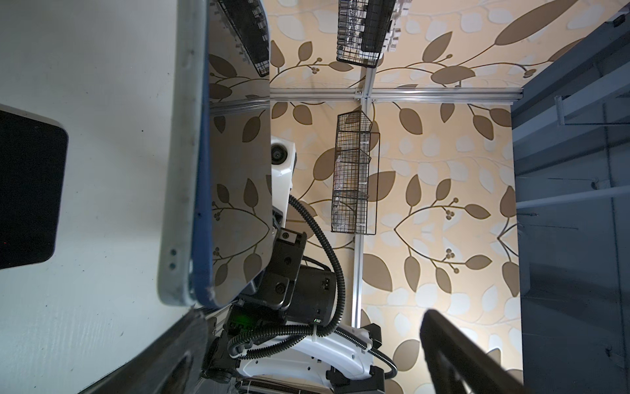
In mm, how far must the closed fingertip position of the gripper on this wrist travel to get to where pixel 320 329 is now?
181

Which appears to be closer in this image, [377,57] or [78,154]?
[78,154]

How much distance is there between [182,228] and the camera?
7.0 cm

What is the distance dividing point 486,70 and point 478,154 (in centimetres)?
25.4

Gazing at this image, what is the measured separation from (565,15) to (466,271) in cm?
67.9

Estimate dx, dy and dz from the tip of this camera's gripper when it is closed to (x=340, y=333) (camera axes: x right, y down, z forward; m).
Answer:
(0.042, 0.148, 0.249)

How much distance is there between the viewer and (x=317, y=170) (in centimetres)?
86.1

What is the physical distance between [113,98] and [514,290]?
3.635ft

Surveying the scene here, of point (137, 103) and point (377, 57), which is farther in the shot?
point (377, 57)

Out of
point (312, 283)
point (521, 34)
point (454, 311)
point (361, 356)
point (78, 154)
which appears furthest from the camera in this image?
point (454, 311)

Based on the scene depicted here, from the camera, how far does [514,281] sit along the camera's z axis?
71.7 cm

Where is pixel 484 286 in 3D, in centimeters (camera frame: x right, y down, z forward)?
(56.5, 27.7, 72.6)

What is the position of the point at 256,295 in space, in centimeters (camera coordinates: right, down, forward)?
(-4.2, 6.7, 15.9)

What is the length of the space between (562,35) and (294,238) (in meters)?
0.862

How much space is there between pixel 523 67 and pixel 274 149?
2.917ft

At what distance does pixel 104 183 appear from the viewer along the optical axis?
1.033ft

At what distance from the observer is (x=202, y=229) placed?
71 mm

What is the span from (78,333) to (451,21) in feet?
3.036

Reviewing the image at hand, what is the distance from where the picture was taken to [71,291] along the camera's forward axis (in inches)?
11.14

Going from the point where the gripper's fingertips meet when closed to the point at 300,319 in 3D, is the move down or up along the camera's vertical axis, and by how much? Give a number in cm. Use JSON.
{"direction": "down", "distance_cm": 7.5}

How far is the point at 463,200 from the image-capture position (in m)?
0.771

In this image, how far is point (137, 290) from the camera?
1.235 feet

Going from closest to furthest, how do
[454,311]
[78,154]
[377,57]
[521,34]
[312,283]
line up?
[312,283] → [78,154] → [377,57] → [521,34] → [454,311]

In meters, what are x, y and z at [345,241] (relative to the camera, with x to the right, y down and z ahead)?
(0.114, 0.151, 0.797)

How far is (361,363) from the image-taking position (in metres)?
0.342

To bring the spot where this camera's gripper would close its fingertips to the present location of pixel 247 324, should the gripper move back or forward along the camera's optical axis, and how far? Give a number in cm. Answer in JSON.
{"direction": "forward", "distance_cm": 16.7}

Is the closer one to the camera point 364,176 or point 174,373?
point 174,373
